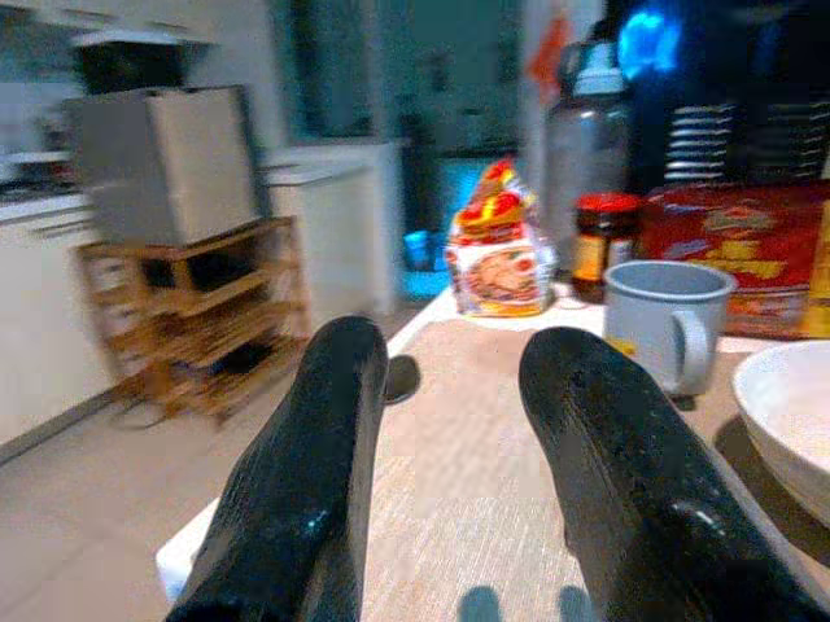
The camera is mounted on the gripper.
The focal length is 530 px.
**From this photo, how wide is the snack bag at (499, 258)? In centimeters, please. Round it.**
About 9 cm across.

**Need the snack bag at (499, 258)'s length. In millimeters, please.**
Maybe 138 mm.

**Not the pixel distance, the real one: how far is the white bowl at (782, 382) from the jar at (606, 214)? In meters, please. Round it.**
Roughly 0.26 m.

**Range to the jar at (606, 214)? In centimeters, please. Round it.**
Depth: 50 cm.

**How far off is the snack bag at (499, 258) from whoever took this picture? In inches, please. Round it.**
20 in.

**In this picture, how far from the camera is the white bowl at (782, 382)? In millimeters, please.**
Close to 278 mm.

